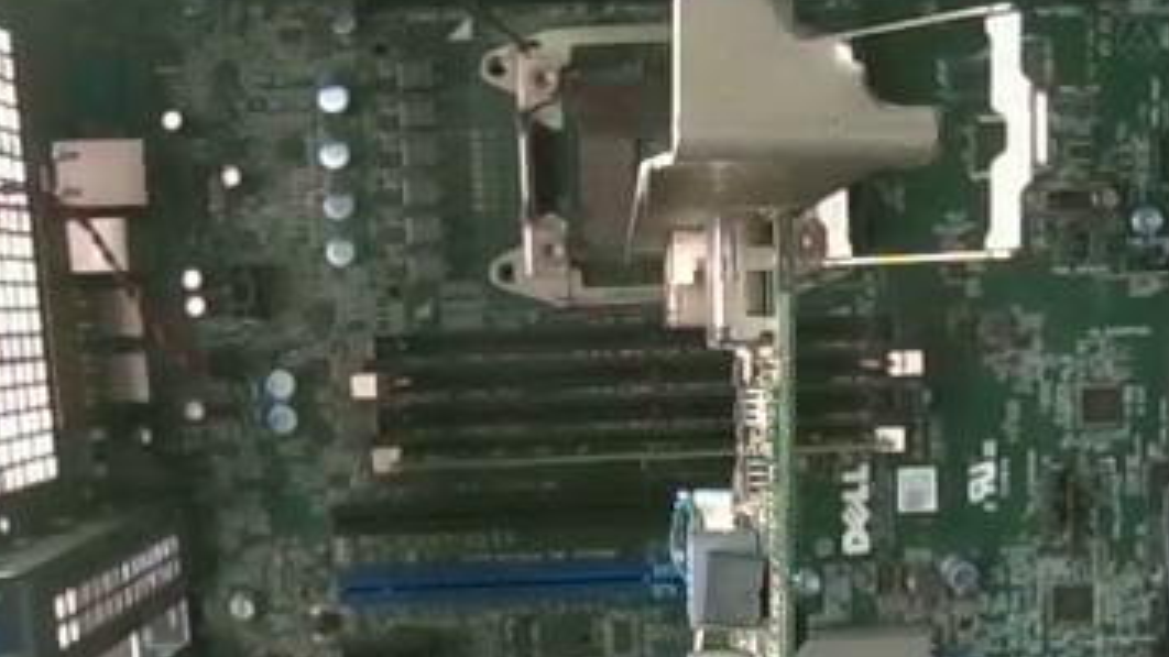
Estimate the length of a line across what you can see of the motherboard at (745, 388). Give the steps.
True span: about 28.2 cm
Edge pixels: (175, 408), (1165, 374)
Apparent span = sqrt((1165 - 175)^2 + (408 - 374)^2) = 991 px
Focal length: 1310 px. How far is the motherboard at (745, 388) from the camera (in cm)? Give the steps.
Depth = focal length * true span / apparent span = 1310 * 28.2 / 991 = 37.3 cm
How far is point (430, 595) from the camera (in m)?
0.38
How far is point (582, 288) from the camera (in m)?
0.37
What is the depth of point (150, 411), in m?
0.37
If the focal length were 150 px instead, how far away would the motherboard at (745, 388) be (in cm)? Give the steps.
Depth = focal length * true span / apparent span = 150 * 28.2 / 991 = 4.3 cm
